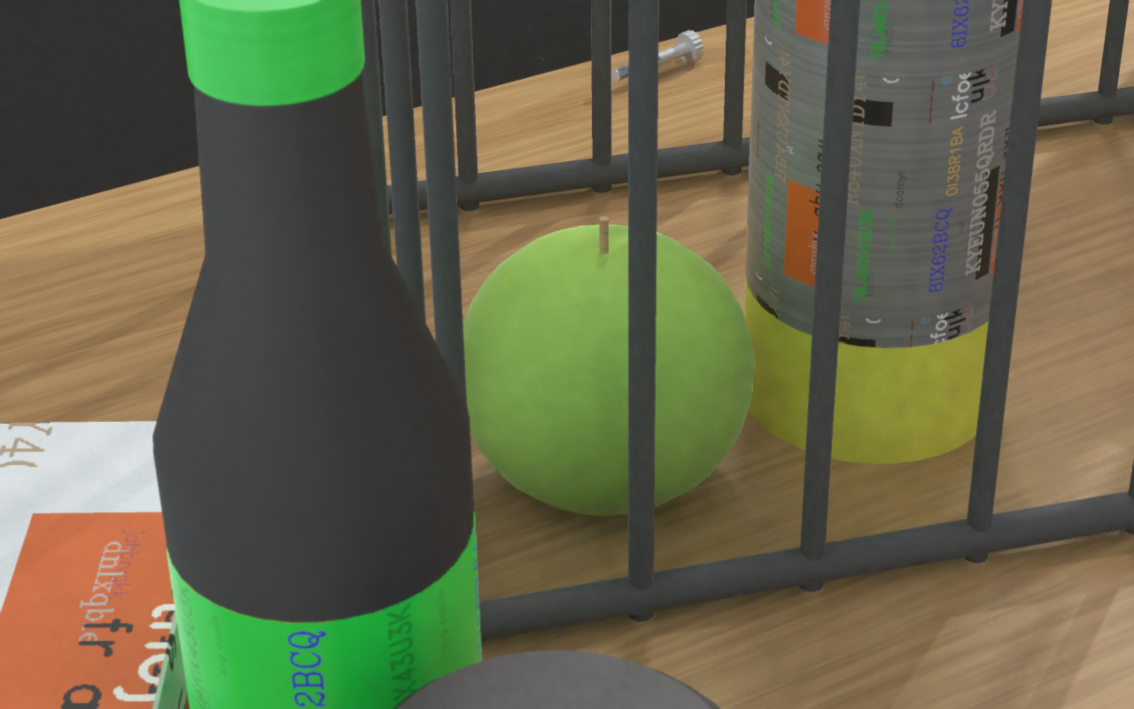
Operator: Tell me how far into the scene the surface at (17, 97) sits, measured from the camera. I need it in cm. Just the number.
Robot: 94.8
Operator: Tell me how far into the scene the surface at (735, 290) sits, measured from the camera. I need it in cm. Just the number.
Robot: 71.9
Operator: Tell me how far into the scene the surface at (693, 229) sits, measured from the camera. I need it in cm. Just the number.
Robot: 75.1
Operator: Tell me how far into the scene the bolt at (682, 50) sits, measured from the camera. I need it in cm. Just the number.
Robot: 84.8
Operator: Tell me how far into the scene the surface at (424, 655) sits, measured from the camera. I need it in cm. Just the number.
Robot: 42.6
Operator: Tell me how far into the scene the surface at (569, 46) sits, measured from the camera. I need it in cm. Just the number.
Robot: 108.1
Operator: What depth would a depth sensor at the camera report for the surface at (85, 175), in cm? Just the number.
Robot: 98.3
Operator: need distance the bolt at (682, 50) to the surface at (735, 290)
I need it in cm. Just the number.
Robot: 16.0
